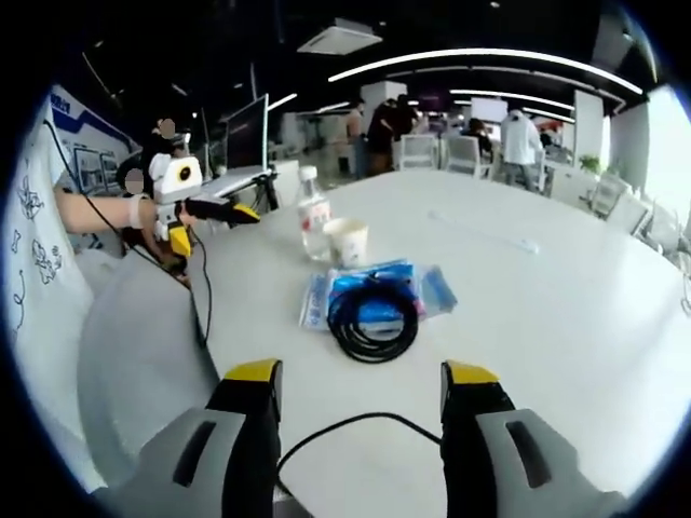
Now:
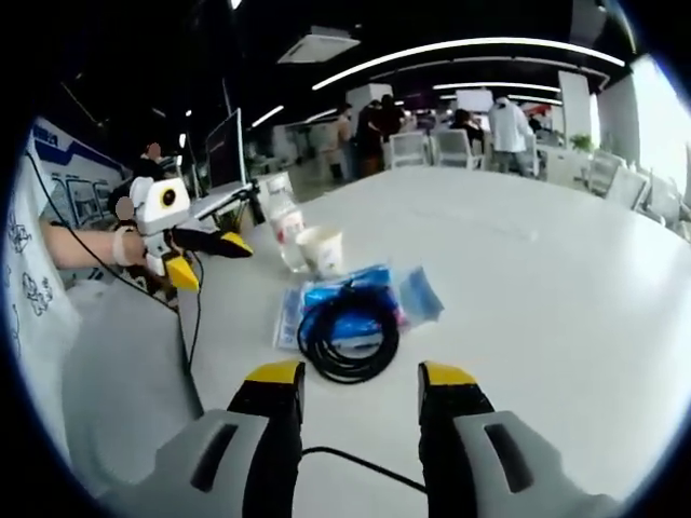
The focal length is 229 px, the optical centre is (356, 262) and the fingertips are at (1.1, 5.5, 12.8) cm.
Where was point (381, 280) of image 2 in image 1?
[404, 273]
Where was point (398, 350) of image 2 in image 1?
[417, 336]
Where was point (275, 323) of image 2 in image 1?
[302, 305]
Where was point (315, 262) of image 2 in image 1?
[340, 252]
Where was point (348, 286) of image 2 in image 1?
[372, 276]
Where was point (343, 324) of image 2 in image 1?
[369, 310]
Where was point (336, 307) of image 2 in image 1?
[361, 294]
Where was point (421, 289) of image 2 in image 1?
[438, 285]
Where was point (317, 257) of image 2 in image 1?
[342, 247]
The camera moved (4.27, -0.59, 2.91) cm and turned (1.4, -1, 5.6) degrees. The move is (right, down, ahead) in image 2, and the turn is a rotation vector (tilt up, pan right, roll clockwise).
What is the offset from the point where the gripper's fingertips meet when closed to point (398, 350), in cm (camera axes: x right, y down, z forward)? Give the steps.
Same point in image 1: (417, 336)
Lens distortion: small
Corrected for the turn = (417, 336) rotated by (-1.4, 1, -5.6) degrees = (429, 336)
Parallax in x = 429 − 398 = 31 px
Pixels from centre = 429 − 356 = 73 px
Depth = (focal length × move right − pixels from centre × move ahead) / parallax = (229 × 4.27 − 73 × 2.91) / 31 = (977.83 − 212.43) / 31 = 765.4 / 31 = 24.7 cm
Right of the camera ≈ 4.9 cm
Down from the camera ≈ 10.1 cm
From the fingertips = (right, down, depth) − fingertips = (4.9, 10.1, 24.7) − (1.1, 5.5, 12.8) = (3.8, 4.6, 11.9) cm
Between the fingers? no
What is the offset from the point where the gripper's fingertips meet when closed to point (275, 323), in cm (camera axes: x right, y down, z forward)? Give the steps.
Same point in image 1: (302, 305)
Lens distortion: too large to triangulate
Depth by eye ≈ 31.1 cm
Right of the camera ≈ -11.8 cm
Down from the camera ≈ 8.8 cm
From the fingertips = (right, down, depth) − fingertips = (-11.8, 8.8, 31.1) − (1.1, 5.5, 12.8) = (-12.9, 3.3, 18.3) cm
Between the fingers? no
